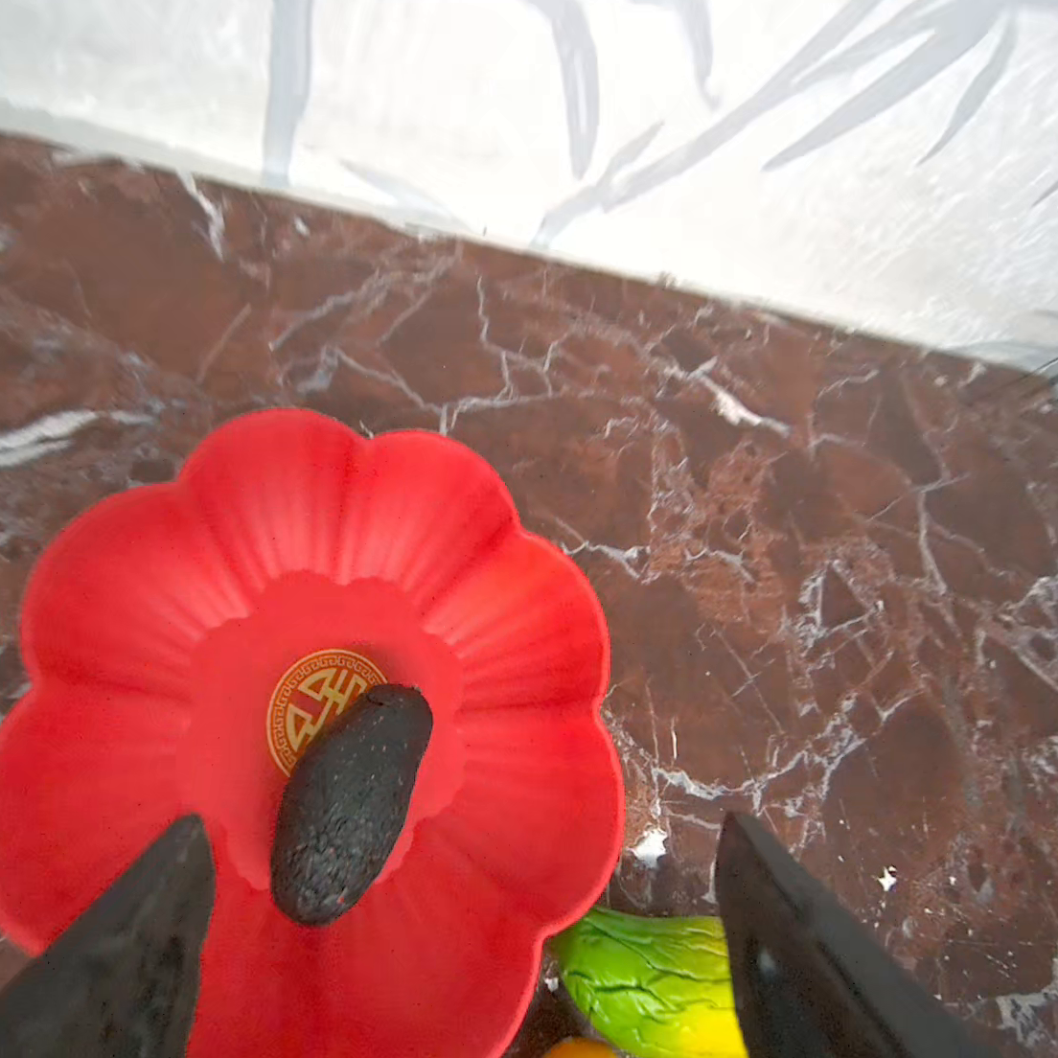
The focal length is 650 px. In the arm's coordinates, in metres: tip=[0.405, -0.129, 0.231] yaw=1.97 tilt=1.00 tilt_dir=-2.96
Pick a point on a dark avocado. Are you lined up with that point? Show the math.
Dark avocado: pixel (348, 791)
Where the gripper would land, going straight down: (304, 859)
Error right in the image ≈ 0.014 m
Error up in the image ≈ 0.021 m
Image right, in the arm's axes = (cos(yaw), sin(yaw)) = (cos(1.97), sin(1.97)) = (-0.389, 0.921)
Image up, in the arm's axes = (-sin(yaw), cos(yaw)) = (-0.921, -0.389)
Move = error right * image right + error up * image up = 0.014 * (-0.389, 0.921) + 0.021 * (-0.921, -0.389) = (-0.025, 0.005) m
Target = tip + move = (0.405, -0.129) + (-0.025, 0.005) = (0.380, -0.124) m
Distance to move = sqrt((-0.025)^2 + 0.005^2) = 0.025 m
Lined up (within 0.02 m)? 0.025 >= 0.02, so no
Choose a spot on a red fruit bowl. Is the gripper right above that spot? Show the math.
Red fruit bowl: pixel (316, 540)
Where the gripper would land, going straight down: (304, 859)
Error right in the image ≈ -0.004 m
Error up in the image ≈ 0.132 m
Image right, in the arm's axes = (cos(yaw), sin(yaw)) = (cos(1.97), sin(1.97)) = (-0.389, 0.921)
Image up, in the arm's axes = (-sin(yaw), cos(yaw)) = (-0.921, -0.389)
Move = error right * image right + error up * image up = -0.004 * (-0.389, 0.921) + 0.132 * (-0.921, -0.389) = (-0.120, -0.055) m
Target = tip + move = (0.405, -0.129) + (-0.120, -0.055) = (0.285, -0.184) m
Distance to move = sqrt((-0.120)^2 + (-0.055)^2) = 0.132 m
Lined up (within 0.02 m)? 0.132 >= 0.02, so no
